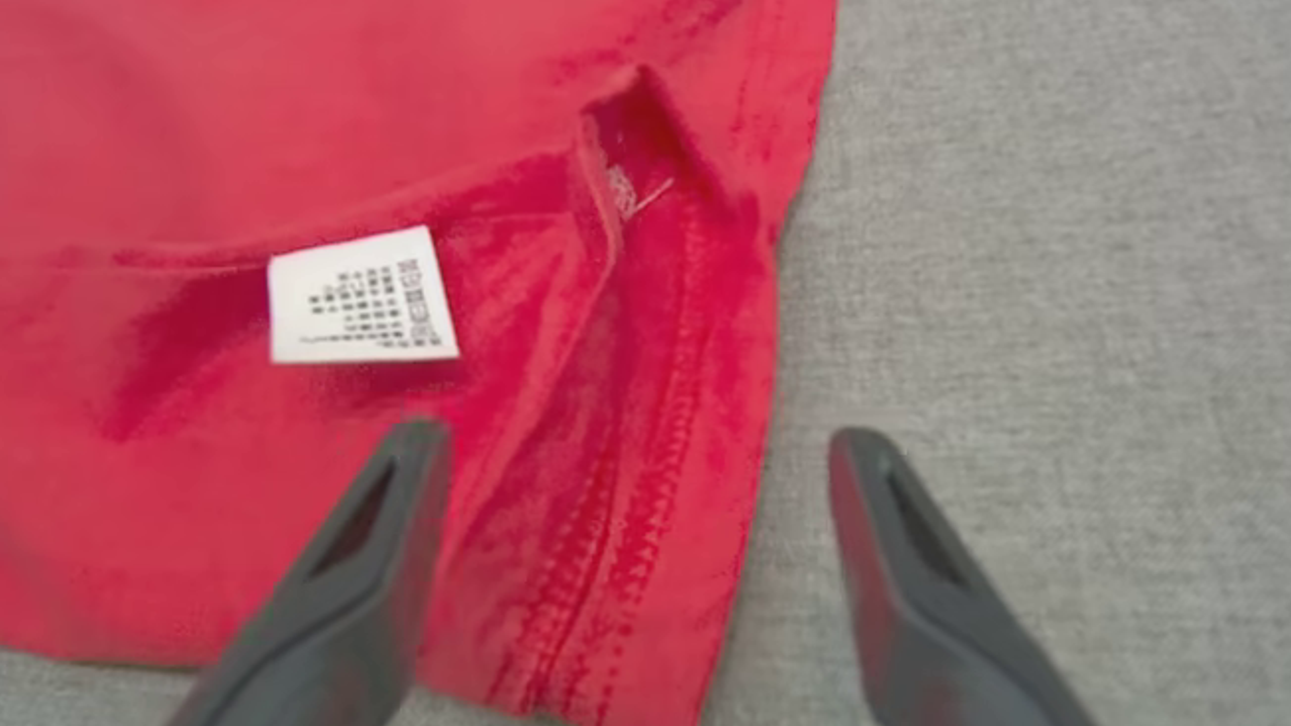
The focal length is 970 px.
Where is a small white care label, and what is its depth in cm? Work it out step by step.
Pixel: (359, 311)
Edges: (271, 301), (443, 292)
Apparent size = √((443 − 271)² + (301 − 292)²) = 172 px
Physical size ≈ 2.9 cm
Depth = focal length × physical size / apparent size = 970 × 2.9 / 172 = 16.4 cm
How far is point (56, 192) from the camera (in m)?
0.230
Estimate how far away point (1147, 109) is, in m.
0.179
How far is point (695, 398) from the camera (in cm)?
15.6
